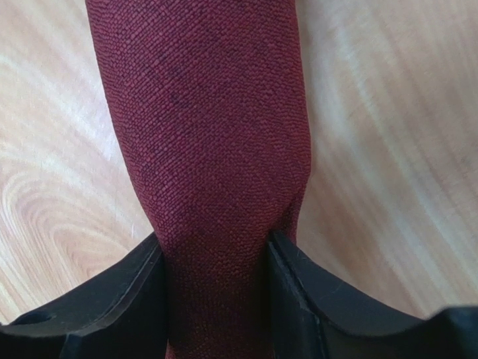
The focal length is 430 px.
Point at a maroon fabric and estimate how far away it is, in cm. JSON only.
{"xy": [191, 11], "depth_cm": 11.1}
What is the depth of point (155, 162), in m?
0.121
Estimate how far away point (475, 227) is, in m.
0.138
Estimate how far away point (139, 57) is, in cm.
11.5
